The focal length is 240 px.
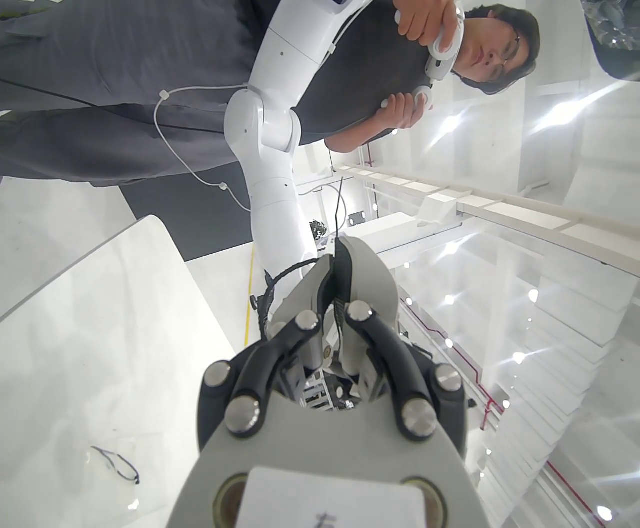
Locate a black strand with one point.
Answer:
(337, 221)

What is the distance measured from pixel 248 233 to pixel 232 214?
0.191 metres

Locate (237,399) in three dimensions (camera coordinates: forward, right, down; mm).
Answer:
(60, -24, 38)

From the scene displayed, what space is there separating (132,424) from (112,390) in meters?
0.064

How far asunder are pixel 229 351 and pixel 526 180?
328.6 cm

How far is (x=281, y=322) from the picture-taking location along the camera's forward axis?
0.092 m

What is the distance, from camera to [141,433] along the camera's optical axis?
338mm

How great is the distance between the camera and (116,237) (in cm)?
42.6

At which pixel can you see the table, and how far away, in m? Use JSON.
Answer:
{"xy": [99, 310], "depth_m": 0.338}

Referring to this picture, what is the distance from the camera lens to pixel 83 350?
0.290 metres

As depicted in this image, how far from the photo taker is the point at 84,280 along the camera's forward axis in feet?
1.066

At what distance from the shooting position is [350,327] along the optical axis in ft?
0.280

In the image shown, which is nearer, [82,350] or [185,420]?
[82,350]

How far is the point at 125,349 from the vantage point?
1.199 ft

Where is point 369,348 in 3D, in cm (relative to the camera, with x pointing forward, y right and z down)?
(8.1, 1.4, 3.2)

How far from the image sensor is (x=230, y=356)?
0.792m

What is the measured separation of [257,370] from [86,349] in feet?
1.299

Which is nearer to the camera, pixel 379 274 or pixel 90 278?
pixel 379 274

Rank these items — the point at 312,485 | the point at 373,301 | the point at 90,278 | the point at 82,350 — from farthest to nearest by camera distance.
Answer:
the point at 90,278 > the point at 82,350 > the point at 373,301 > the point at 312,485

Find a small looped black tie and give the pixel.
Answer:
(117, 463)
